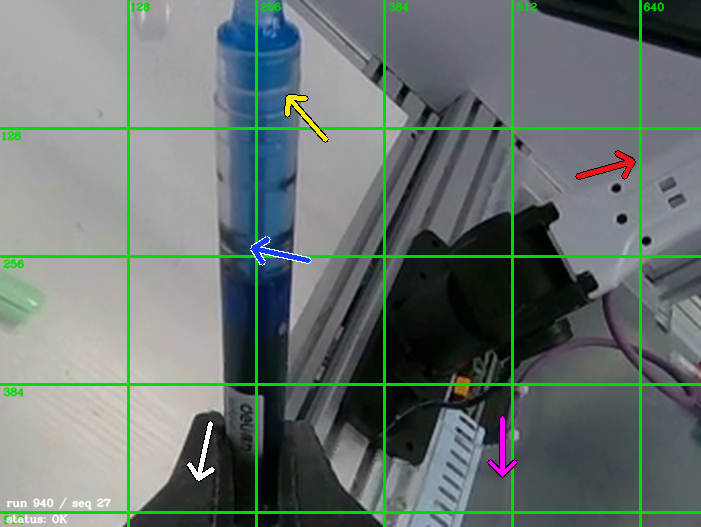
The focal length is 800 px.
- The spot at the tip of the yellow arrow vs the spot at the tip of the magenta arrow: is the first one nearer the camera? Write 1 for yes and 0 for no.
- 1
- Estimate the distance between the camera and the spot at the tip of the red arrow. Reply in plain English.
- I'd estimate 32.2 inches.
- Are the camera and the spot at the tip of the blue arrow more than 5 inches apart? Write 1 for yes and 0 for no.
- 0
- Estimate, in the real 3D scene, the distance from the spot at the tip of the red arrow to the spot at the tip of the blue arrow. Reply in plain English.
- Close to 30.7 inches.
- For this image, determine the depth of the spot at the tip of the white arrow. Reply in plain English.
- Approximately 4.4 inches.
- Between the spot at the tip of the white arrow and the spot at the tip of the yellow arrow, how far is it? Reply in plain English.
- approx 2.2 inches
